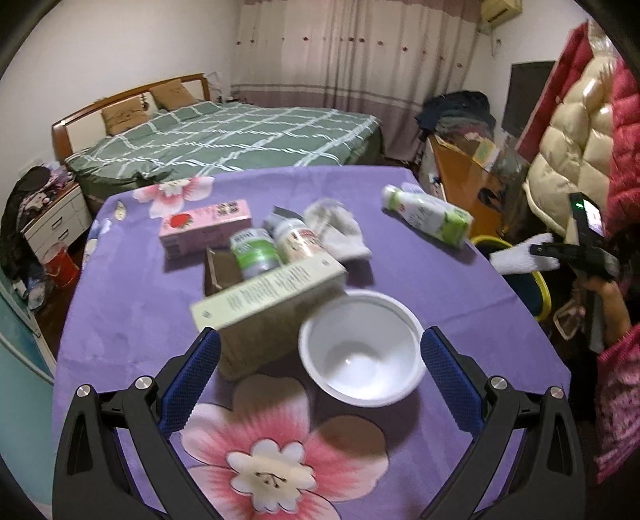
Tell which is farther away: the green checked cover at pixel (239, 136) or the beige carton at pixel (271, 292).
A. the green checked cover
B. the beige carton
A.

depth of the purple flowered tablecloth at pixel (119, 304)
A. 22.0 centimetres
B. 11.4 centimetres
A.

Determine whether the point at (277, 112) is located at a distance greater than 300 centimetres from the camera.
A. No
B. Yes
A.

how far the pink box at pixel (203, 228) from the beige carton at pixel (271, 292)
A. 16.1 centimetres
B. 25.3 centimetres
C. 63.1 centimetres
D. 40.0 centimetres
A.

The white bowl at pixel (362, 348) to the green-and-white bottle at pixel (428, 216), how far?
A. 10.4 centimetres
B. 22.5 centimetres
B.

